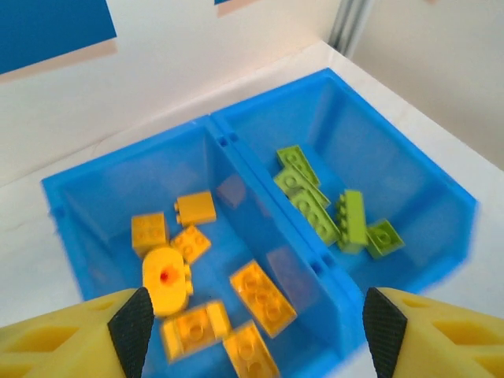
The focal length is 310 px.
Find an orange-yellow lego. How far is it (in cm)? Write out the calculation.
Position in the image: (260, 295)
Edge pixels: (240, 269), (285, 327)
Span in the image = √((285 - 240)² + (327 - 269)²) = 73 px
True span ≈ 6.7 cm
Depth = focal length × true span / span in the image = 310 × 6.7 / 73 = 28.5 cm
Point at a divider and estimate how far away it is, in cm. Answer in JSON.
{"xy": [256, 185], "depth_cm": 25.7}
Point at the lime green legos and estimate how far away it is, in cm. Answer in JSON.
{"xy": [315, 206], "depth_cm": 35.1}
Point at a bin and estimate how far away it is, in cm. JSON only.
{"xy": [127, 164], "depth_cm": 26.8}
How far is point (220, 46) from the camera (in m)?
0.425
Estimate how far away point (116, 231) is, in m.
0.328
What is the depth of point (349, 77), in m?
0.517
